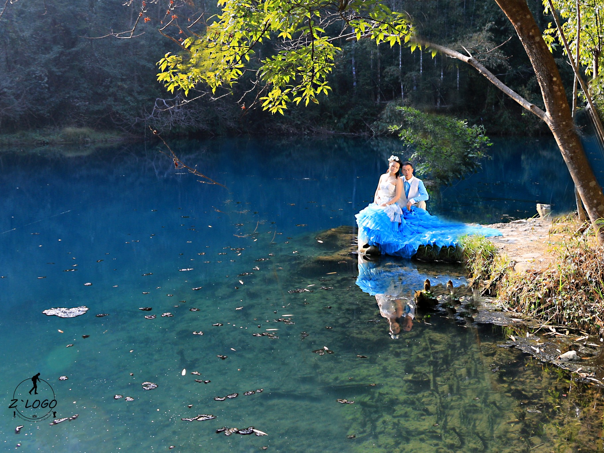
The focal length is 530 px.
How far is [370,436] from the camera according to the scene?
3.80 meters

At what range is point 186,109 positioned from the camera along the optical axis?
109 ft

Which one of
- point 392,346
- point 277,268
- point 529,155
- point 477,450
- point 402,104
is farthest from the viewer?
point 402,104

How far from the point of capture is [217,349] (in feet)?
17.0

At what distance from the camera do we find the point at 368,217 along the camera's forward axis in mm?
8011

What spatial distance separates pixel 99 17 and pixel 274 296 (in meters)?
30.3

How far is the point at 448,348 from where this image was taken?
16.5 feet

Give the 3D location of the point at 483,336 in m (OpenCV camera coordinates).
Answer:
(1.81, 1.09, 5.23)

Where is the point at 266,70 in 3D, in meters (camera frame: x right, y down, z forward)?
(-0.30, -1.36, 4.61)

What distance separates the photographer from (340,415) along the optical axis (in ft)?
13.3

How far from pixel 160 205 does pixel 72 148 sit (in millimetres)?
17479

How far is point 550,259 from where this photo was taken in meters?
5.78

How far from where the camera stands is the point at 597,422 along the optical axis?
12.4ft

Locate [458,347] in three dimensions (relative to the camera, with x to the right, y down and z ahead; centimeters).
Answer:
(150, 116, 505)

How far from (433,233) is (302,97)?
3.42 meters

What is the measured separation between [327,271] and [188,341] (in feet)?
8.81

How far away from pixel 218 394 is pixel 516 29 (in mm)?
4162

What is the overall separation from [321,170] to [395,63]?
55.8 ft

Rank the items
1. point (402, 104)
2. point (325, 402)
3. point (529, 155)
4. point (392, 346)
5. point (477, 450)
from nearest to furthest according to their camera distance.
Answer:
point (477, 450) → point (325, 402) → point (392, 346) → point (529, 155) → point (402, 104)

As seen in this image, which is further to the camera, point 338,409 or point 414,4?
point 414,4

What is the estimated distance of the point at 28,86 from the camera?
30.7 meters

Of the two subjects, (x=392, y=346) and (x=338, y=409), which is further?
(x=392, y=346)

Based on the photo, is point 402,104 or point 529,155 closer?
point 529,155
